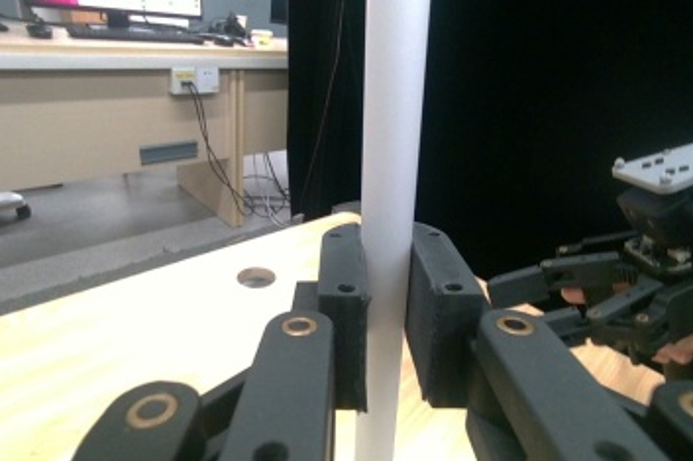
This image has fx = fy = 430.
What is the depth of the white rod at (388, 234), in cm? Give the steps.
Real span: about 1.1 cm
Endpoints: (363, 233), (412, 236)
Span in the image = sqrt((412 - 363)^2 + (236 - 233)^2) = 49 px
Depth = focal length * real span / span in the image = 430 * 1.1 / 49 = 9.7 cm
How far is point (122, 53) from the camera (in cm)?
130.1
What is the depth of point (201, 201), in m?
2.03
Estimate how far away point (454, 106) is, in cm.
132.1
